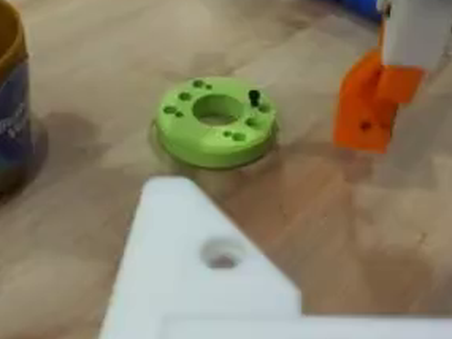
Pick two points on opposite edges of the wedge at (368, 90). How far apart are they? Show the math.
True size: about 4.1 cm
Edge pixels: (344, 78), (399, 106)
Size in pixels = sqrt((399 - 344)^2 + (106 - 78)^2) = 62 px
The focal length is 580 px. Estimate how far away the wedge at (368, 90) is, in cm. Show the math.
Depth = focal length * true size / size in pixels = 580 * 4.1 / 62 = 38.4 cm
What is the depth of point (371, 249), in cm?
36.6
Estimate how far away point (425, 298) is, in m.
0.341
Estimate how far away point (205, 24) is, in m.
0.563
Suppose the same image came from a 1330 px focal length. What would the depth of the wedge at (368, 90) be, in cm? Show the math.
Depth = focal length * true size / size in pixels = 1330 * 4.1 / 62 = 88.0 cm
